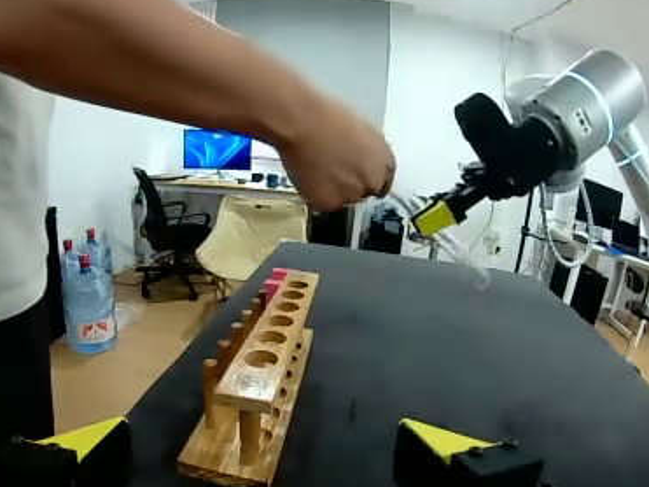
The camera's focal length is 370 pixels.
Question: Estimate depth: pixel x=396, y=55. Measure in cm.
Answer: It's roughly 280.2cm from the lens.

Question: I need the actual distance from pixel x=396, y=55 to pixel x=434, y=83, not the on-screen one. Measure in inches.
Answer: ~15.4in

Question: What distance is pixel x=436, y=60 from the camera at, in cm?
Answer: Pixel x=436, y=60 sits about 278.4cm away.

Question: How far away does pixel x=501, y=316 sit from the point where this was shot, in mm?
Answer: Around 610mm.

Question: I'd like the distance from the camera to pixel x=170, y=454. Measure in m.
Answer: The depth is 0.225m.

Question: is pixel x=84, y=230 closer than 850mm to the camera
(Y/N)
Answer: N

